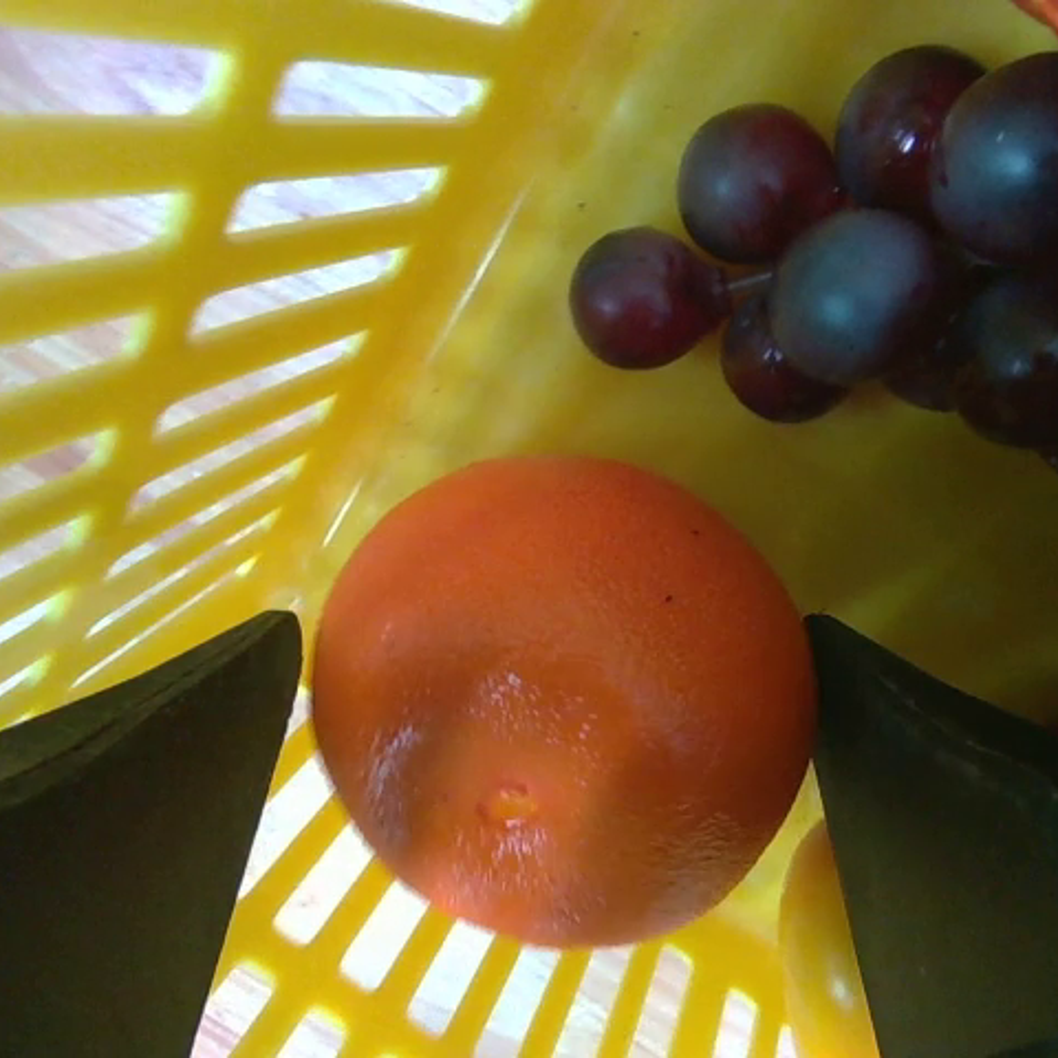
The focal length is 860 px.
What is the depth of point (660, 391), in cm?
14.3
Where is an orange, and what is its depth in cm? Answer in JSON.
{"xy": [567, 673], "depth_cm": 10.8}
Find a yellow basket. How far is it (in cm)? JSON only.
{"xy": [395, 362], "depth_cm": 15.0}
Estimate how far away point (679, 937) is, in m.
0.19
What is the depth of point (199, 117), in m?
0.07
